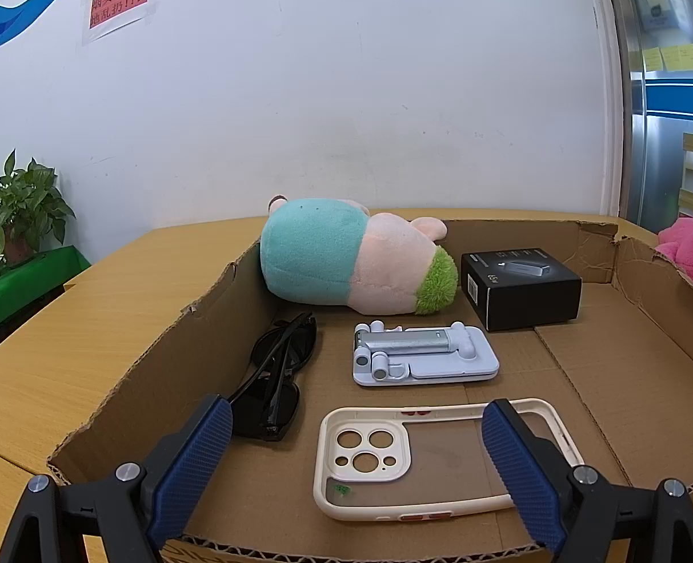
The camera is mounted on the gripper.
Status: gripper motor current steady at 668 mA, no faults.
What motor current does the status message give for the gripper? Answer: The gripper motor current is 668 mA.
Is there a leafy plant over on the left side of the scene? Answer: Yes, there is.
At what distance from the camera does the teal-and-pink plush @ <354, 266> appear in inches? Answer: Roughly 11.5 inches
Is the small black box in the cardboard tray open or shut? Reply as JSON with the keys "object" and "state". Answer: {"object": "black box", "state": "shut"}
what's the real distance the black carton @ <523, 289> to the cream phone case @ <411, 461>
In inches, please. Answer: Roughly 7.2 inches
So how far away from us is the point at <192, 325> in this picture in inches? Answer: Roughly 7.7 inches
Say the depth of the black carton @ <523, 289>. In inches, please. Answer: Roughly 11.0 inches
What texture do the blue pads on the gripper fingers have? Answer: Fine parallel ridges
